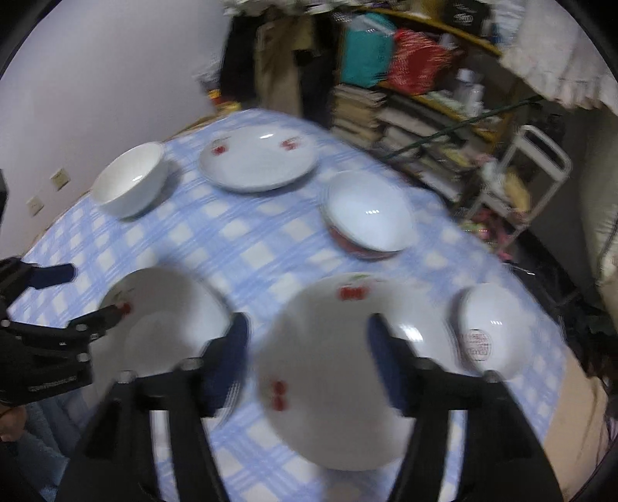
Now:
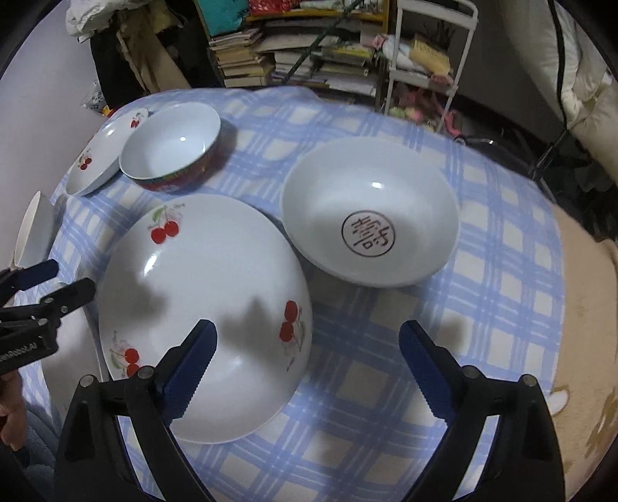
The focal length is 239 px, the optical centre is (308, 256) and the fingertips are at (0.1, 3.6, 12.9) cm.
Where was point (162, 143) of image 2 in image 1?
[349, 202]
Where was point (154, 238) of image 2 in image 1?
[341, 294]
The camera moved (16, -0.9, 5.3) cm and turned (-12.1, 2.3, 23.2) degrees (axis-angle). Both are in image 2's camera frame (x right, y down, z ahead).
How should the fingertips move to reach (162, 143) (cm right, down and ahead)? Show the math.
In image 1: (349, 202)
Lens distortion: too large to triangulate
Depth by eye ~ 21.5 cm
Right of the camera ~ -16.9 cm
Down from the camera ~ -13.1 cm
Offset = (right, down, depth) - fingertips = (-16.9, -13.1, 21.5) - (0.1, 3.6, 12.9) = (-17.0, -16.7, 8.6) cm
If I closed now, would that point be between the fingertips? no
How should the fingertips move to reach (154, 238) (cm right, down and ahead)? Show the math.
In image 1: (341, 294)
Lens distortion: too large to triangulate
Depth by eye ~ 17.7 cm
Right of the camera ~ -13.5 cm
Down from the camera ~ -1.5 cm
Offset = (right, down, depth) - fingertips = (-13.5, -1.5, 17.7) - (0.1, 3.6, 12.9) = (-13.6, -5.1, 4.8) cm
If I closed now, would that point be between the fingertips? no
